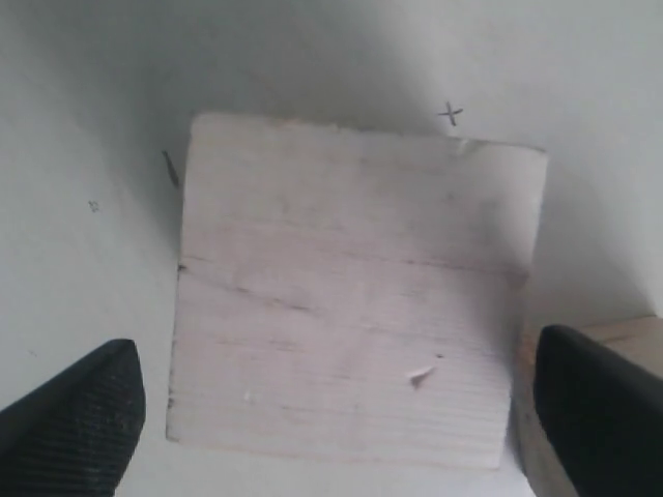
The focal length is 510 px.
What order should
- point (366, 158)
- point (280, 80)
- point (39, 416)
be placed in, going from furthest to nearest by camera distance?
point (280, 80), point (366, 158), point (39, 416)

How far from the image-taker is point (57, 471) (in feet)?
0.278

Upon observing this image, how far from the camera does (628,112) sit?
19.0 cm

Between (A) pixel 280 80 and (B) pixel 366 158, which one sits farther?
(A) pixel 280 80

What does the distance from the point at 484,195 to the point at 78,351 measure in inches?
6.48

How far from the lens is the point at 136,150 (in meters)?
0.189

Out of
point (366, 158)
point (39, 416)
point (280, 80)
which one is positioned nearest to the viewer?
point (39, 416)

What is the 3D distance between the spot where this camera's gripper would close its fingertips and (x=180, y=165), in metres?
0.106

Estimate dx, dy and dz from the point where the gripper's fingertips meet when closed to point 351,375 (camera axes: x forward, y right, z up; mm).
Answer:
(-2, 4, 0)

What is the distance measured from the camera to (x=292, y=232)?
0.115m

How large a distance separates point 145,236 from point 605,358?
0.510 feet

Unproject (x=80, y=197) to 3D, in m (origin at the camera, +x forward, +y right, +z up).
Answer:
(0.190, -0.092, 0.011)

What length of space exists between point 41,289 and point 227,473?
0.102 m

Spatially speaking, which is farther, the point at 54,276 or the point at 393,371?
the point at 54,276

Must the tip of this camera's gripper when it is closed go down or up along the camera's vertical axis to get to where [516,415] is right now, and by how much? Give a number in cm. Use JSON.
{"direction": "down", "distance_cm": 4.1}

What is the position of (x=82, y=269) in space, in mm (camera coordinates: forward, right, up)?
(194, -93, -16)

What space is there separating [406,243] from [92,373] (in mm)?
69

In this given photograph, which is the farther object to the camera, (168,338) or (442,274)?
(168,338)

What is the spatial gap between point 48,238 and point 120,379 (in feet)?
0.357

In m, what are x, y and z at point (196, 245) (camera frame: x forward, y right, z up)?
(0.115, -0.030, -0.004)

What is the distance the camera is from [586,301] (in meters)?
0.198

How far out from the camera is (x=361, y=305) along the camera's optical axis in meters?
0.117

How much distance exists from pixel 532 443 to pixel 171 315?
146mm

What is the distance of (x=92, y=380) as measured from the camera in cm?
9.7

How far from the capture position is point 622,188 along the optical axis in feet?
0.634

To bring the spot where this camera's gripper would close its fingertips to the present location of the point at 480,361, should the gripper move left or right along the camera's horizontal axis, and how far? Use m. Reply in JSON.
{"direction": "right", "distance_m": 0.033}

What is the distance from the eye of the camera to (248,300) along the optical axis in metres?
0.116
